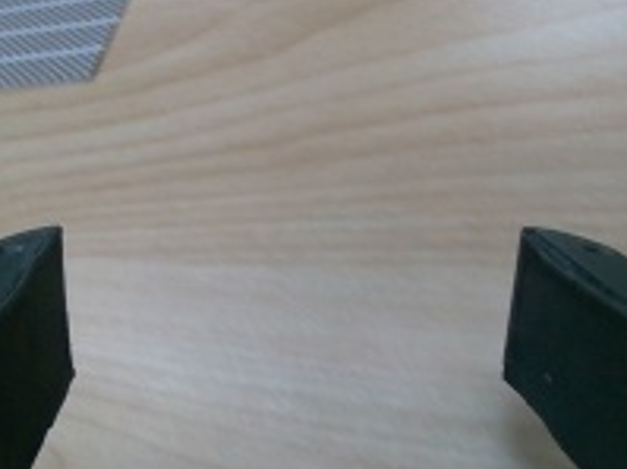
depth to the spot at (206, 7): 200 millimetres
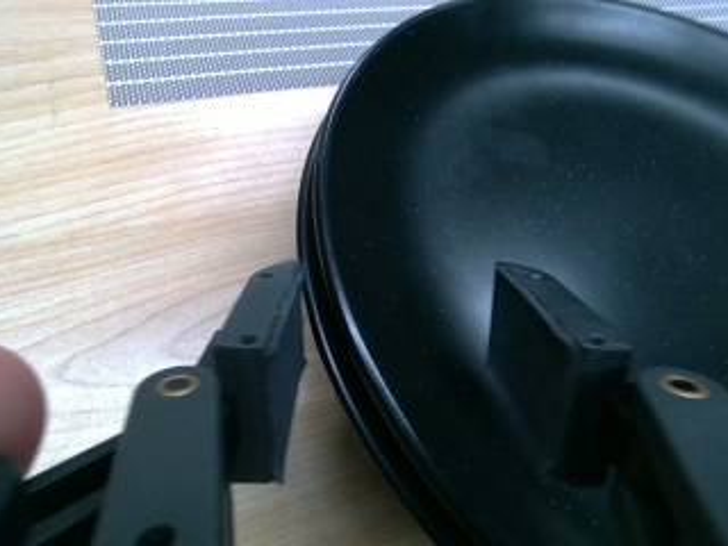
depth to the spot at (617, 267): 170 millimetres
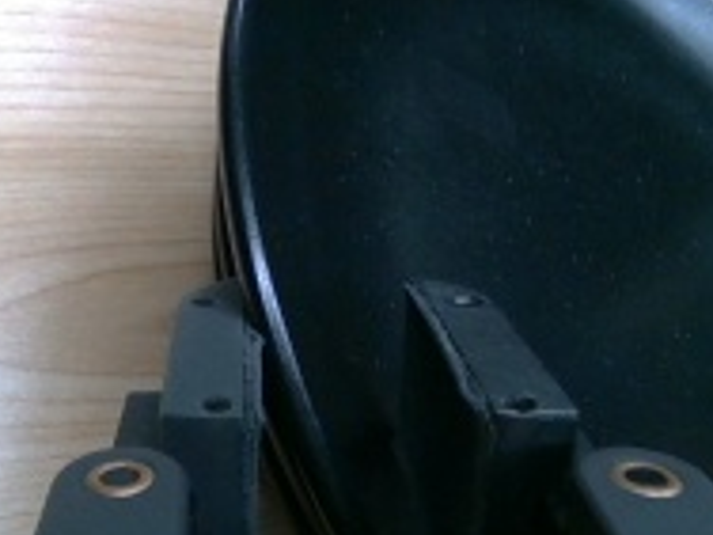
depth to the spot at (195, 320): 92 millimetres
